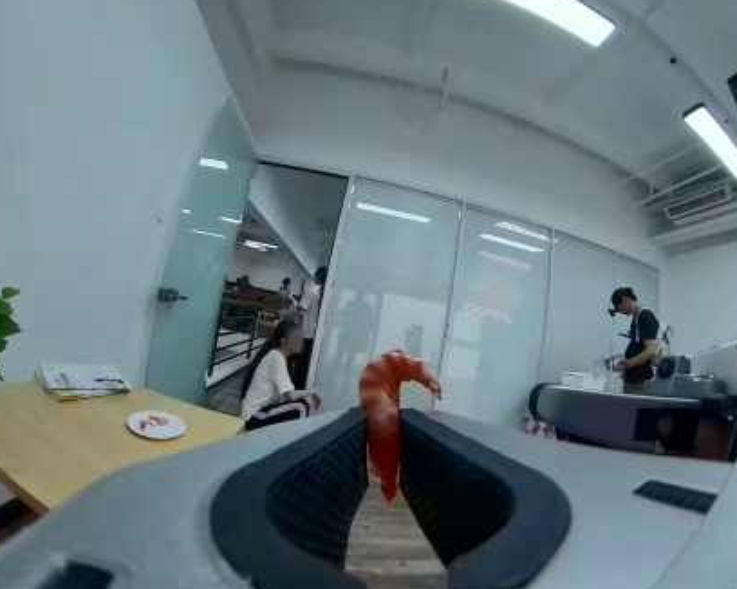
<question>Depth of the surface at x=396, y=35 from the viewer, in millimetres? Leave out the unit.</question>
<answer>1807</answer>
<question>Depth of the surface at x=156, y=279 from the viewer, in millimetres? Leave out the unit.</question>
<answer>1413</answer>
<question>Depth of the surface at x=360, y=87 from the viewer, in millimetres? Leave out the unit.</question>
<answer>2405</answer>
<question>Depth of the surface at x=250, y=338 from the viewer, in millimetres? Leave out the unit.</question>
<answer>4197</answer>
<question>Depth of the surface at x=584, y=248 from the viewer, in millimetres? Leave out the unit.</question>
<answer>2624</answer>
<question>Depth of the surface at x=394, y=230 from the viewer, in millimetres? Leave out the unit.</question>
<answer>2397</answer>
